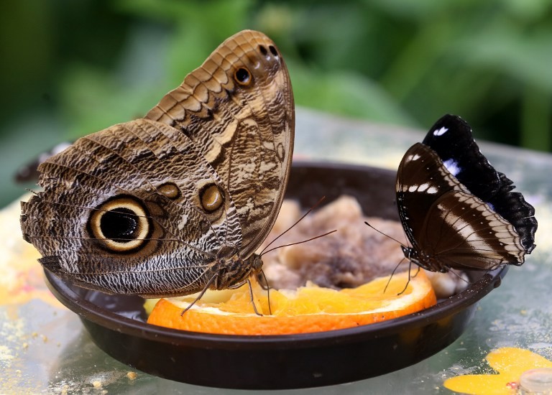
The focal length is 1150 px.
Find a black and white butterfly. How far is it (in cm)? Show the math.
Pixel: (459, 204)
Edge pixels: (419, 143), (499, 264)
Size in pixels = √((499 − 419)² + (264 − 143)²) = 145 px
Real size ≈ 4.3 cm
Depth = focal length × real size ÷ size in pixels = 1150 × 4.3 ÷ 145 = 34.1 cm
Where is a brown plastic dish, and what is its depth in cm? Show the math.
Pixel: (283, 349)
Edge pixels: (100, 345), (499, 284)
Size in pixels = √((499 − 100)² + (345 − 284)²) = 404 px
Real size ≈ 11.0 cm
Depth = focal length × real size ÷ size in pixels = 1150 × 11.0 ÷ 404 = 31.3 cm
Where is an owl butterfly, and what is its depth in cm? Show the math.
Pixel: (174, 184)
Edge pixels: (60, 276), (290, 89)
Size in pixels = √((290 − 60)² + (276 − 89)²) = 296 px
Real size ≈ 8.8 cm
Depth = focal length × real size ÷ size in pixels = 1150 × 8.8 ÷ 296 = 34.2 cm
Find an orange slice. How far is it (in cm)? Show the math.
Pixel: (296, 307)
Edge pixels: (147, 320), (434, 296)
Size in pixels = √((434 − 147)² + (320 − 296)²) = 288 px
Real size ≈ 8.2 cm
Depth = focal length × real size ÷ size in pixels = 1150 × 8.2 ÷ 288 = 32.7 cm
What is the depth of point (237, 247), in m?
0.341
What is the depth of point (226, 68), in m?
0.343
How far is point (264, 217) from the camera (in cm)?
34.5
